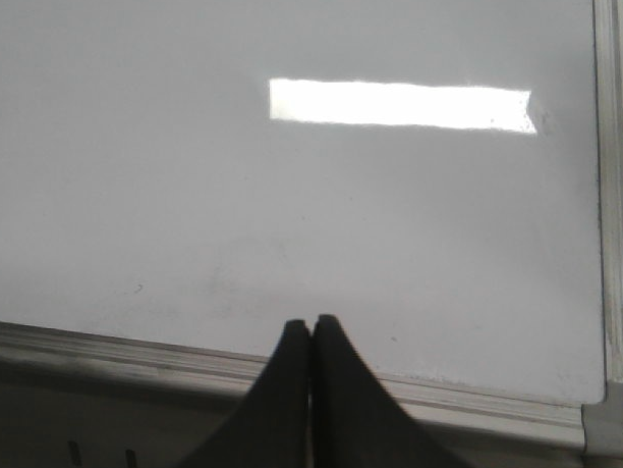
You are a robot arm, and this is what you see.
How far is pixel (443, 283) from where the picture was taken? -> 24.3cm.
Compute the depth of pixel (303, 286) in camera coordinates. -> 24.8cm.
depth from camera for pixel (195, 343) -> 24.5cm.
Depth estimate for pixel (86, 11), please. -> 29.5cm.
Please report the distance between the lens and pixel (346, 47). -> 27.7cm.
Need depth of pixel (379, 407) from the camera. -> 7.8cm.
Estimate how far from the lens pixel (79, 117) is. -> 27.9cm.
